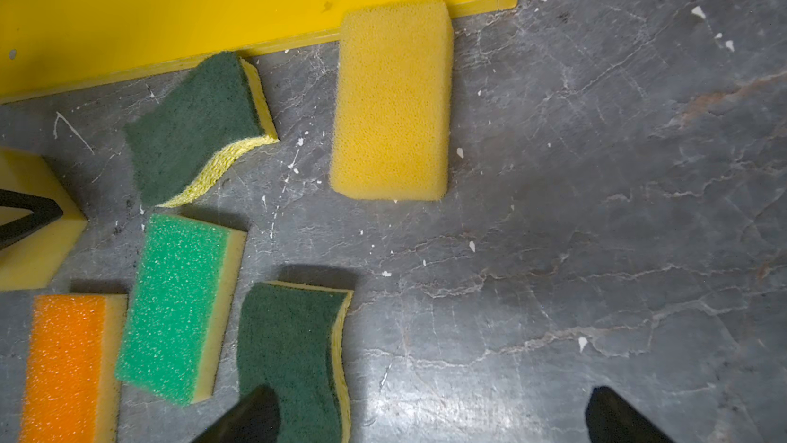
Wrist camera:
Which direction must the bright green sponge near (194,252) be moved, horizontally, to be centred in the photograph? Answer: right
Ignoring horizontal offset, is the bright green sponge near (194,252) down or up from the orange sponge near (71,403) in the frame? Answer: up
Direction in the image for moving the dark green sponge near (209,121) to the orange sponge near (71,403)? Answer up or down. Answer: down
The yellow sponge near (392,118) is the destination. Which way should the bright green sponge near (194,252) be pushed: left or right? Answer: right
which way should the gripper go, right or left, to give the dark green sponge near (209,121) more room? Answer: right
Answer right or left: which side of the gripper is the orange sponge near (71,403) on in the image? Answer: left
